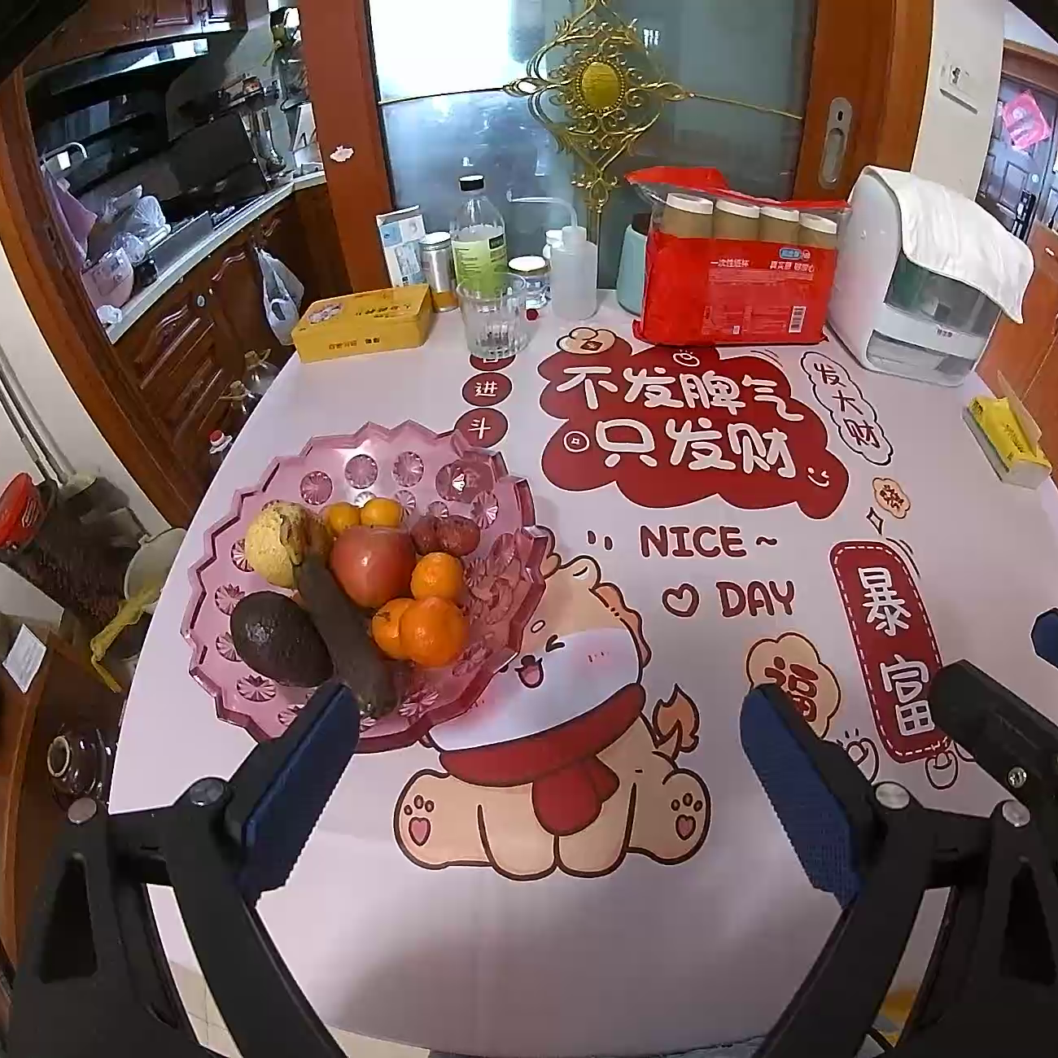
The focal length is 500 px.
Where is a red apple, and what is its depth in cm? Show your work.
Location: (373, 560)
Endpoints: (368, 608), (375, 526)
Span in the image = sqrt((375 - 368)**2 + (608 - 526)**2) = 82 px
Actual span ~ 5.9 cm
Distance from the camera = focal length * actual span / span in the image = 500 * 5.9 / 82 = 36.0 cm
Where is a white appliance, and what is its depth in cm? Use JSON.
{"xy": [906, 321], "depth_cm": 48.2}
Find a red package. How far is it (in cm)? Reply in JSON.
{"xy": [711, 291], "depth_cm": 52.1}
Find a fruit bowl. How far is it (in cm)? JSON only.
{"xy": [431, 472], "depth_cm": 40.6}
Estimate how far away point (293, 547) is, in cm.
32.1
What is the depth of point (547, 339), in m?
0.602
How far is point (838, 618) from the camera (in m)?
0.368
